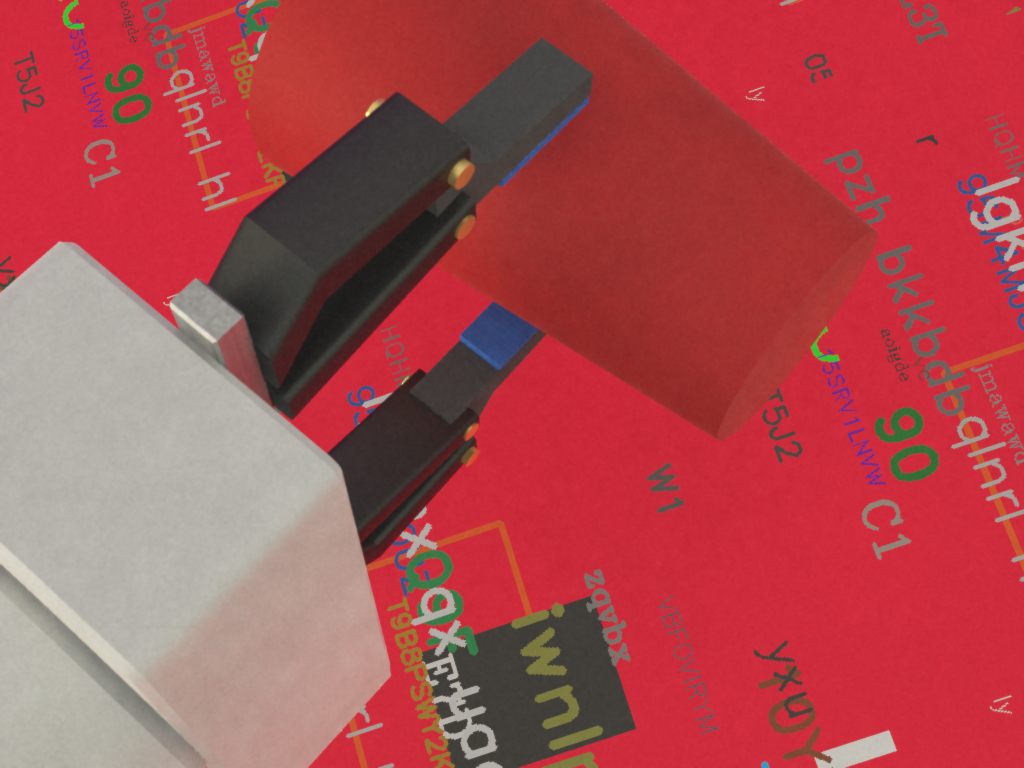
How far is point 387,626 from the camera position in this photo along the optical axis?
1.272ft

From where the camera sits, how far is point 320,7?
27.1 centimetres

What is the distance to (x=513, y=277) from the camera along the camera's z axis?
10.74 inches

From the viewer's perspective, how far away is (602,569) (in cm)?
38.3

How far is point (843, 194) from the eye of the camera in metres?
0.399

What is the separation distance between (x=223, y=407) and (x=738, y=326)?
0.096m

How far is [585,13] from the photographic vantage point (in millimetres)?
273

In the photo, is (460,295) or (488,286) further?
(460,295)

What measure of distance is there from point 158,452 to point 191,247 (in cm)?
23.4

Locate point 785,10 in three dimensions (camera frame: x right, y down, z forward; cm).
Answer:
(7.8, -10.7, 41.6)

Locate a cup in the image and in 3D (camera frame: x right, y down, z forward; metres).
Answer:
(606, 206), at (0.017, -0.032, 0.259)

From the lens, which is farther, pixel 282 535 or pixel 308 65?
pixel 308 65

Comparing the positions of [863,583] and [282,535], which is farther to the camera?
[863,583]

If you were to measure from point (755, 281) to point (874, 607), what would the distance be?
0.485 ft

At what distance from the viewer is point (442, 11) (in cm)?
26.7

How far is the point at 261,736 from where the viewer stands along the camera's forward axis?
0.827 ft

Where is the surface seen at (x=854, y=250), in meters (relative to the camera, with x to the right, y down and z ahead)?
(0.062, -0.024, 0.263)

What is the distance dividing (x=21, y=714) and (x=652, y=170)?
0.451ft
